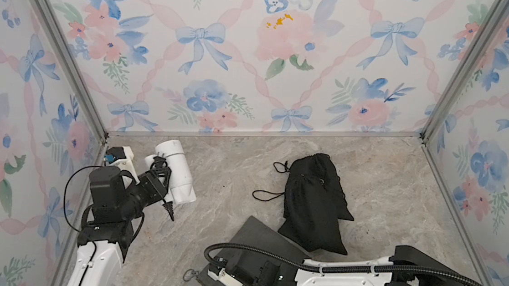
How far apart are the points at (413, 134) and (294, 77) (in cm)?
52.9
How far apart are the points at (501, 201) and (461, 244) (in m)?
0.158
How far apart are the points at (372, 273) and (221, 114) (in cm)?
82.1
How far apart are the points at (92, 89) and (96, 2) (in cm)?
29.7
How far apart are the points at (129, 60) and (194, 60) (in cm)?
19.6
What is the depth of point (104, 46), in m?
1.000
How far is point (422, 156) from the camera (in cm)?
117.7
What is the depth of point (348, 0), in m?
0.901
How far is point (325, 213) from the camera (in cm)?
91.6
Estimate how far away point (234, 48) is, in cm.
101.1
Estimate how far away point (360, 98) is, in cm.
115.0
